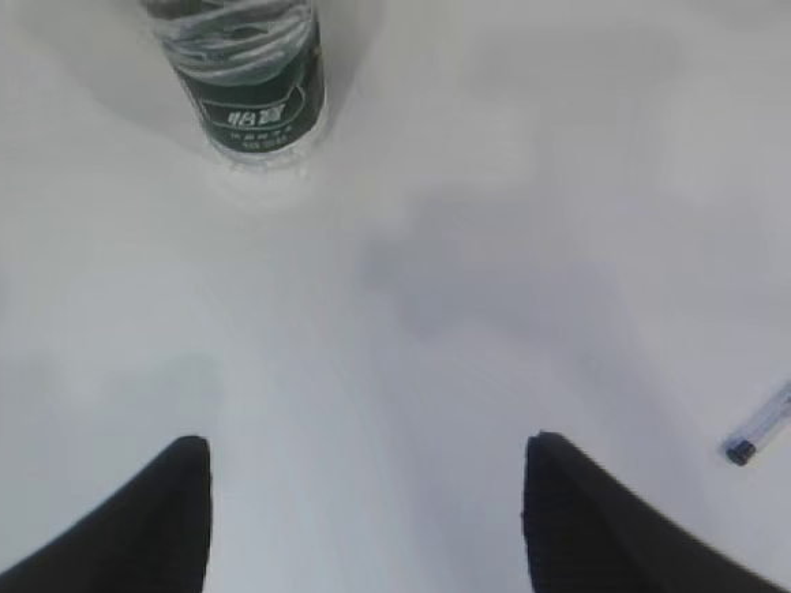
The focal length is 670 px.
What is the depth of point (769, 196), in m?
0.318
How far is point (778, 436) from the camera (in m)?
0.292
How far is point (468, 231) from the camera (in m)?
0.317
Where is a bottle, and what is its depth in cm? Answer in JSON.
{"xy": [243, 57], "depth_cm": 23.7}
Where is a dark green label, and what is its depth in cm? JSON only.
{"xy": [255, 119], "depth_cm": 27.1}
